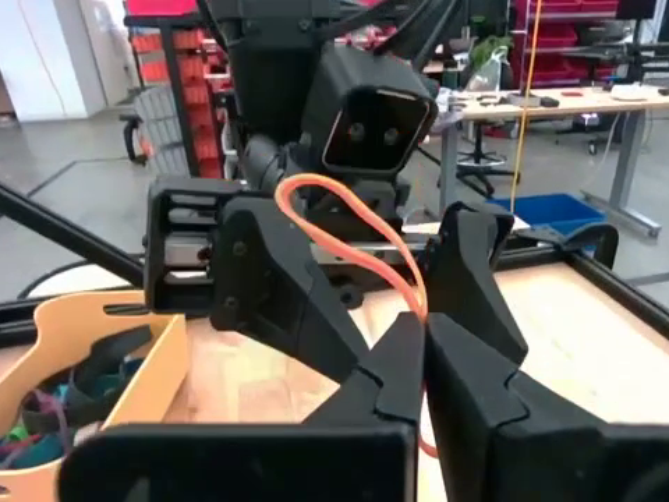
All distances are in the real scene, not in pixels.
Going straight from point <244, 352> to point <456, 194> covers 104.7 inches.
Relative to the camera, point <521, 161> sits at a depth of 142.7 inches.
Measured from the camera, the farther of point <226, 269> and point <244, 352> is point <244, 352>.
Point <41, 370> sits 16.5 inches from the camera.
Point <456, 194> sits 115.5 inches from the camera.
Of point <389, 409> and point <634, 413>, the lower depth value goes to point <389, 409>.
